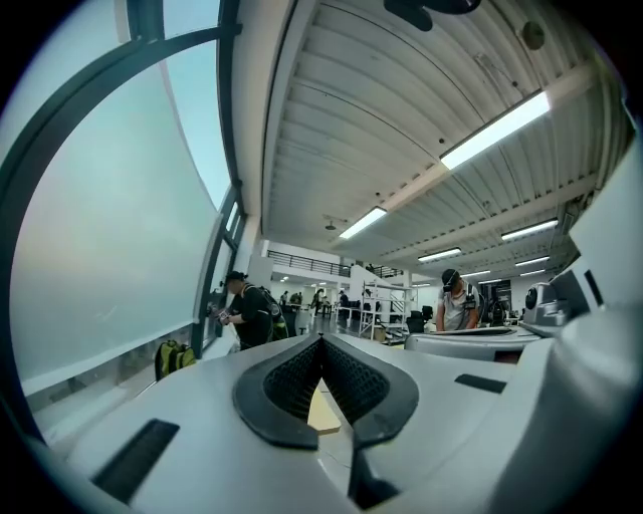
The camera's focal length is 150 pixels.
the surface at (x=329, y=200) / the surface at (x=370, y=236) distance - 1.57 meters.
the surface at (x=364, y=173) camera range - 1.77 meters.
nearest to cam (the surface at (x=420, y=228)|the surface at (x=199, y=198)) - The surface at (x=199, y=198).
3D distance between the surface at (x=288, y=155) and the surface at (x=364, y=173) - 0.98 meters.
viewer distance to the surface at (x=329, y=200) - 2.44 meters.
